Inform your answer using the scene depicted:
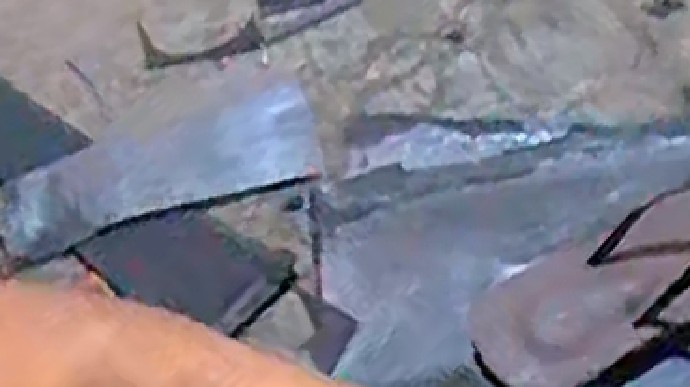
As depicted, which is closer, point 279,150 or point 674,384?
point 674,384

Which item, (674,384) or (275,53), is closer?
(674,384)

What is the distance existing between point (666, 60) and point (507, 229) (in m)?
0.18

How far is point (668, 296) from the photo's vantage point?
0.59m

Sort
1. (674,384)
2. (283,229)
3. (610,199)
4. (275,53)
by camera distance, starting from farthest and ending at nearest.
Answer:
(275,53)
(283,229)
(610,199)
(674,384)

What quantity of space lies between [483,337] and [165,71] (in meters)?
0.33

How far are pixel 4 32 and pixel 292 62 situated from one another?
0.21 meters

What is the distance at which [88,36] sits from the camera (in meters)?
0.84

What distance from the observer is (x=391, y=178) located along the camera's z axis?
71.2 centimetres

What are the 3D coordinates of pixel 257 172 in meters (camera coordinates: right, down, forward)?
(-0.053, -0.012, 0.745)

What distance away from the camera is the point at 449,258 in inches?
25.57

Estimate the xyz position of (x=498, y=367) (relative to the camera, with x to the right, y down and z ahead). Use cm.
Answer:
(7.5, 8.5, 58.4)

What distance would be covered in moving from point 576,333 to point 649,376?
0.136 feet

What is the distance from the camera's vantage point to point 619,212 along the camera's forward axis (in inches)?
25.22

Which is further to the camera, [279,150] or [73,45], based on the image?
[73,45]

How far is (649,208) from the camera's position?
0.63 meters

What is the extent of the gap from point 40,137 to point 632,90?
0.38 m

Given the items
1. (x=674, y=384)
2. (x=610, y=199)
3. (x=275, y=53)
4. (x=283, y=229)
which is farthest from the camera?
(x=275, y=53)

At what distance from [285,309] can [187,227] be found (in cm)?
8.8

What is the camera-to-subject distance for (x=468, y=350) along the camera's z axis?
0.60 meters

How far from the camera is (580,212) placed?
2.124 ft

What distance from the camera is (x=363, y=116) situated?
0.76m

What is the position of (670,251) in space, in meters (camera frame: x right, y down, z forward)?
(0.166, 0.029, 0.607)
